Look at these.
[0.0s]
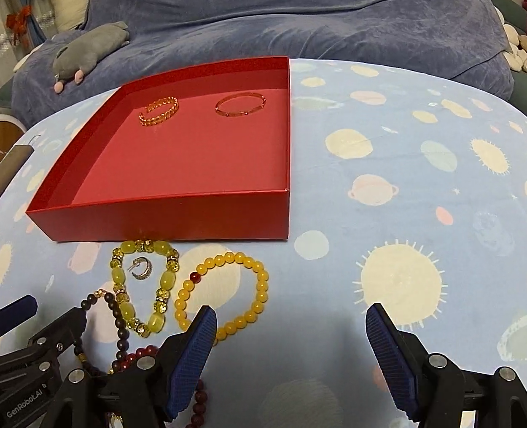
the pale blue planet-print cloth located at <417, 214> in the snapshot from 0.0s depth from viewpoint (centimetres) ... 19
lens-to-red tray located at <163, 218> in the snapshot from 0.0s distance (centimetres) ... 17
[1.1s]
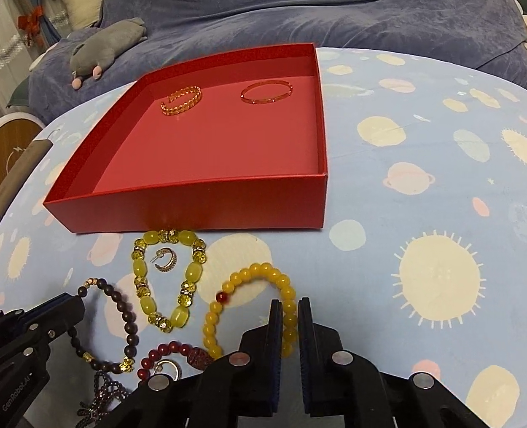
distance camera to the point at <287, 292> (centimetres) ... 15
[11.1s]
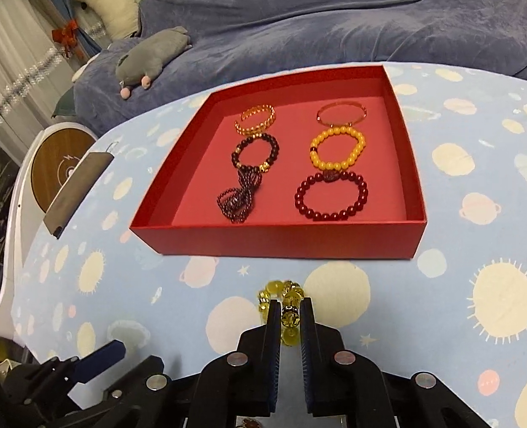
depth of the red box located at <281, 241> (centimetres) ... 18
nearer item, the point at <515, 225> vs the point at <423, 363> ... point at <423, 363>
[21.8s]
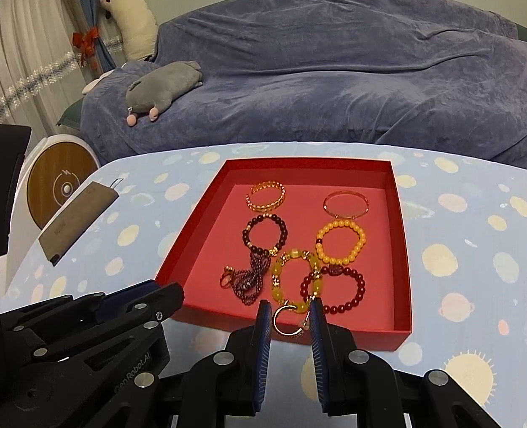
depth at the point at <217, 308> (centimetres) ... 26
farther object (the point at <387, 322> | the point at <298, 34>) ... point at <298, 34>
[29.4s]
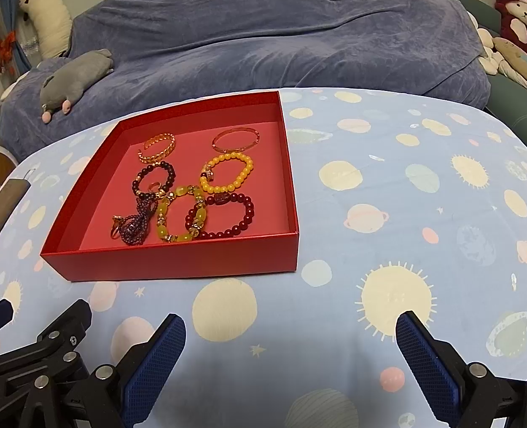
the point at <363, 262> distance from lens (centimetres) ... 20
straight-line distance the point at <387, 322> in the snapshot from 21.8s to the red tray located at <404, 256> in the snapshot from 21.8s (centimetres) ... 7
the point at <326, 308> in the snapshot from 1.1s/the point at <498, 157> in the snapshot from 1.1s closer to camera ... point at <326, 308> in the snapshot from 1.1s
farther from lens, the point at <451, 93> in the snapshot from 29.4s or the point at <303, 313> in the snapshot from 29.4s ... point at <451, 93> in the snapshot from 29.4s
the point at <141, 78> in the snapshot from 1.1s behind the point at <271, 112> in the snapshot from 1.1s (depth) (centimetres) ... 5
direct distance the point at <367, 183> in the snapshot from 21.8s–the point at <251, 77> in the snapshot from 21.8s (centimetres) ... 107
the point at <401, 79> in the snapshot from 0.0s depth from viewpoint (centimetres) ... 35
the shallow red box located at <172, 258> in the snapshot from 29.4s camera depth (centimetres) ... 18
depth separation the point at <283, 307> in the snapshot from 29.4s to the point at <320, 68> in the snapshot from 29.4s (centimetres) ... 58
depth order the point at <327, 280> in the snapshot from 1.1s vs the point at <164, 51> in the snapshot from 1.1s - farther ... point at <164, 51> in the snapshot from 1.1s
